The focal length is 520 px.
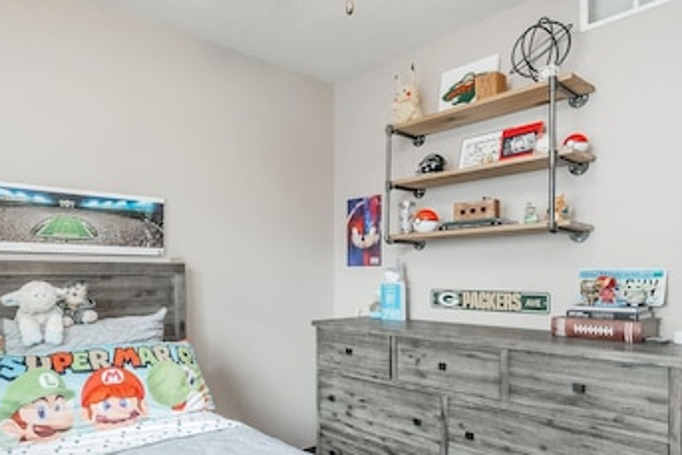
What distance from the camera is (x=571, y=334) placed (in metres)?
2.39

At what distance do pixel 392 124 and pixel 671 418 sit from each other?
190cm

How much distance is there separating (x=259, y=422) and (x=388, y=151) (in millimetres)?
1761

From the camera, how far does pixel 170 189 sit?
9.07 feet

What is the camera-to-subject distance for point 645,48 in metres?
2.55

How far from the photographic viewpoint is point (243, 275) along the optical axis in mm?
3081

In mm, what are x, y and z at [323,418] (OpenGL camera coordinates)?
(-113, -1069, -2843)

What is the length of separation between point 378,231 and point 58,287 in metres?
1.95

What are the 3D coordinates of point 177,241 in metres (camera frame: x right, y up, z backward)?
(-0.90, -0.08, -2.77)

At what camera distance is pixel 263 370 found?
3.11 meters

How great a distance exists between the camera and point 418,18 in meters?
2.97

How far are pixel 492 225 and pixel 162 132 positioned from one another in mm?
1777

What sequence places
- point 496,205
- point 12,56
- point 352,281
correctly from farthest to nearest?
1. point 352,281
2. point 496,205
3. point 12,56

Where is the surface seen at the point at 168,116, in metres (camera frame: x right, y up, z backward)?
(-0.95, 0.60, -2.81)

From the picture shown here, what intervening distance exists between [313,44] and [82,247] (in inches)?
68.3

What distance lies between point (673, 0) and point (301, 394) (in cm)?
269

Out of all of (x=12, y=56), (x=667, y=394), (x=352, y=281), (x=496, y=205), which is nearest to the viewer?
(x=667, y=394)

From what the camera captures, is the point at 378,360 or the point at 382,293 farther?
the point at 382,293

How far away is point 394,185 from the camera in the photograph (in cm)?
308

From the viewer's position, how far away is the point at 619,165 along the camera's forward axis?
8.42 ft

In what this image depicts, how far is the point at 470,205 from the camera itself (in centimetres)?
286

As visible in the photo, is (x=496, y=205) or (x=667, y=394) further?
(x=496, y=205)
